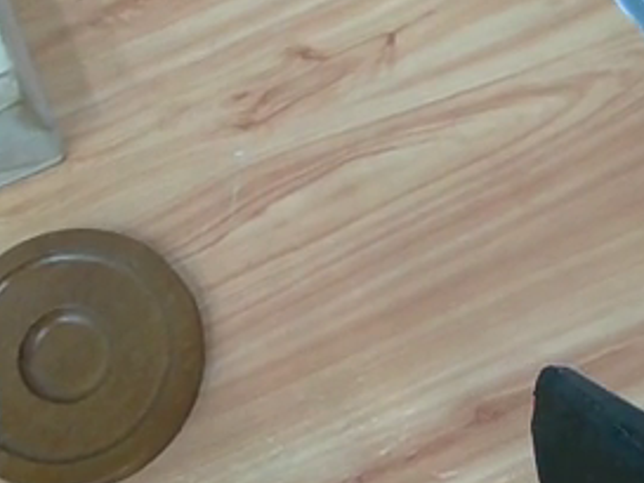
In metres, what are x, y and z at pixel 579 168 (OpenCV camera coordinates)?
(0.109, -0.031, 0.394)

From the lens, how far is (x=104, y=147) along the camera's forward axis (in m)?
0.41

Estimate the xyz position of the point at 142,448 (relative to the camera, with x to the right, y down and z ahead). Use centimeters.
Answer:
(-7.0, 8.1, 35.3)

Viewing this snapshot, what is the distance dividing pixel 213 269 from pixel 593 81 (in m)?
0.19

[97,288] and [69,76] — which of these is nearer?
[97,288]

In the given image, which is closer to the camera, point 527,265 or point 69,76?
point 527,265

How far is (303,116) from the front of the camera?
412 millimetres

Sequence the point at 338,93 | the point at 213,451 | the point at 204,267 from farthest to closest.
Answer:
the point at 338,93, the point at 204,267, the point at 213,451

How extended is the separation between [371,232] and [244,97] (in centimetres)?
8.8

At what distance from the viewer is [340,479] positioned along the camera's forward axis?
350 mm

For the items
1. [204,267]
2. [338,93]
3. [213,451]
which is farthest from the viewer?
[338,93]

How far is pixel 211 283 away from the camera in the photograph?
0.38 metres

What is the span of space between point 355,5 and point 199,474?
22.5 cm

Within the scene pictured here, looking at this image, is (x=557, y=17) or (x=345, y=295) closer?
(x=345, y=295)

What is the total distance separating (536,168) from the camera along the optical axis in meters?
0.40

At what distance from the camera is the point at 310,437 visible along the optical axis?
1.170 feet

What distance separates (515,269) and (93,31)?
0.23m

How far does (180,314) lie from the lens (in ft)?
1.22

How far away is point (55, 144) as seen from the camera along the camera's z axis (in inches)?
15.66

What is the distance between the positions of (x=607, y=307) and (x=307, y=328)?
0.395 ft

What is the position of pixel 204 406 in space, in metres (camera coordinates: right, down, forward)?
(-0.047, 0.066, 0.364)

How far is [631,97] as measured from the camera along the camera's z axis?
0.41m
